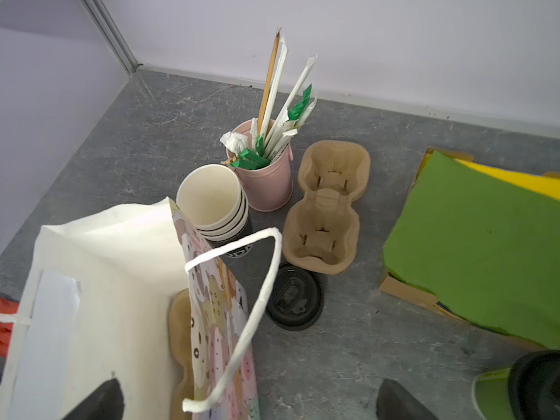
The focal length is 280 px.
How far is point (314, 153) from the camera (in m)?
0.470
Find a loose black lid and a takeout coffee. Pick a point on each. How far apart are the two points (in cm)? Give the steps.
Loose black lid: at (294, 296), depth ~ 40.0 cm
Takeout coffee: at (558, 412), depth ~ 22.8 cm
Offset across the image ~ 19.4 cm
Depth offset = 40.0 - 22.8 = 17.2 cm
Straight-line distance = sqrt(offset across the image**2 + depth offset**2) = sqrt(19.4**2 + 17.2**2) = 25.9 cm
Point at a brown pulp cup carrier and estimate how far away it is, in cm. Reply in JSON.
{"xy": [324, 212], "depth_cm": 42.5}
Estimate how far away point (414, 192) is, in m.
0.392
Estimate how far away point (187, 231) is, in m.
0.223
